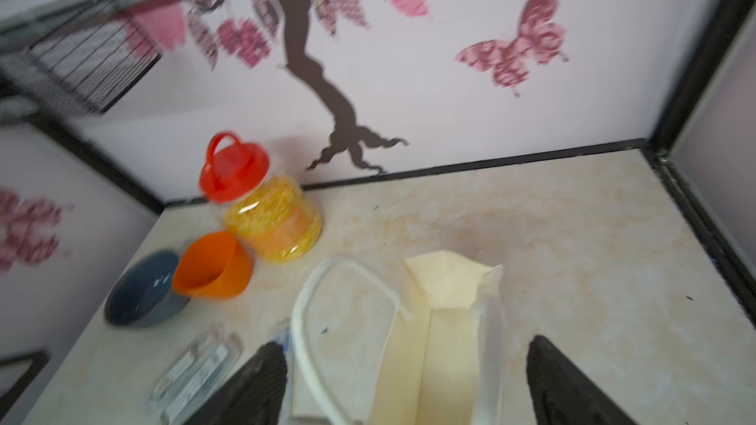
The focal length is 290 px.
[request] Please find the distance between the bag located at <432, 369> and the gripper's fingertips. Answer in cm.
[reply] Around 35.8 cm
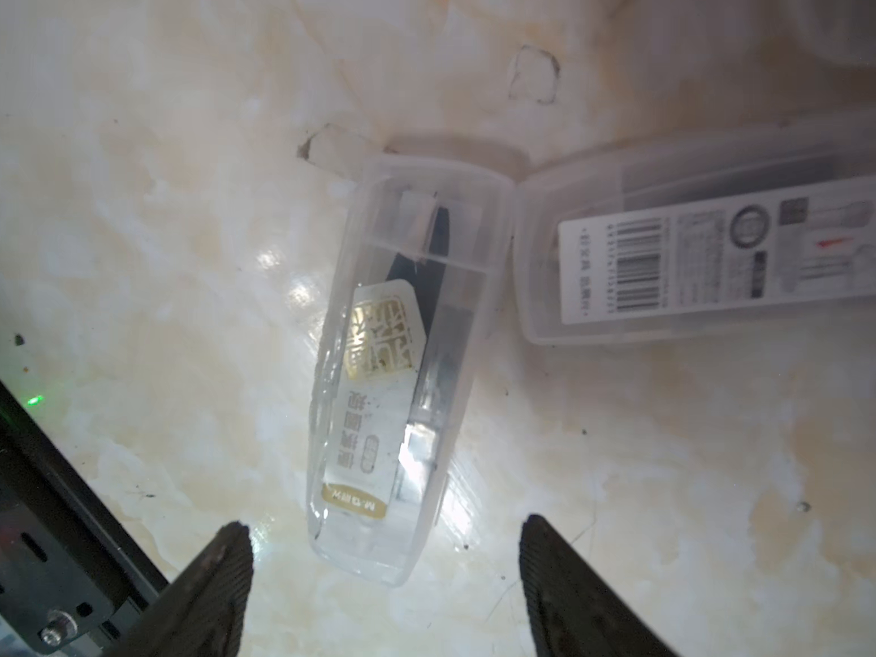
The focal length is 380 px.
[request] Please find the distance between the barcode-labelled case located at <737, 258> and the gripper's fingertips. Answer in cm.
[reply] Around 10.5 cm
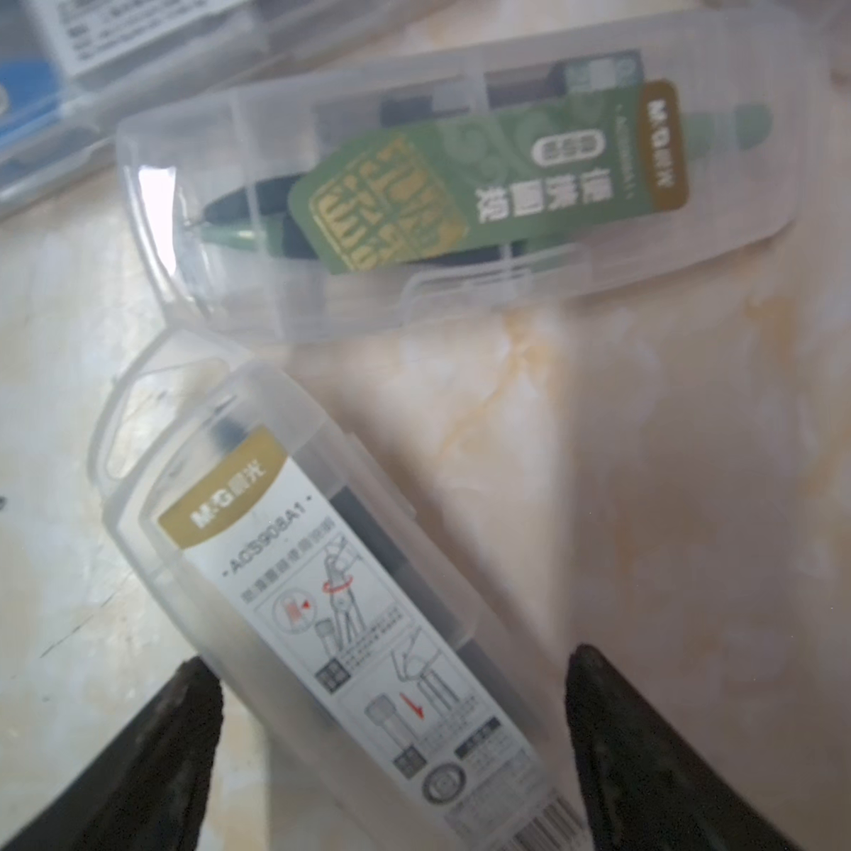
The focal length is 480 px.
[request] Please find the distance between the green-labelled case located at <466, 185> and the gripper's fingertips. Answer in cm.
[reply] Around 9.1 cm
